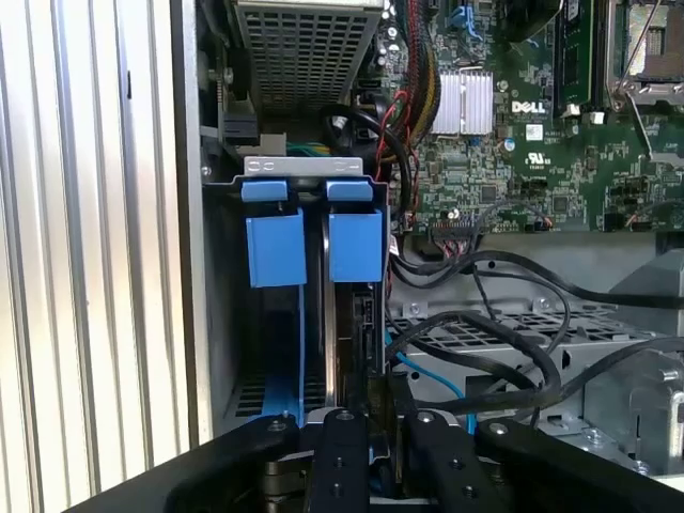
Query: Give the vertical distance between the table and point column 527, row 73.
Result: 0.7 in
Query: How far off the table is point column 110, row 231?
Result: 0.0 in
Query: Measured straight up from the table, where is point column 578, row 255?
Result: 0.0 in
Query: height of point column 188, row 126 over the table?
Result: 6.5 in
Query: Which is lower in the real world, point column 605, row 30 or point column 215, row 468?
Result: Point column 605, row 30
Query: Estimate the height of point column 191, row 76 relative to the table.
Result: 6.5 in
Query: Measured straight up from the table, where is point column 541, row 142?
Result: 0.6 in
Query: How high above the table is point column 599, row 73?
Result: 0.9 in
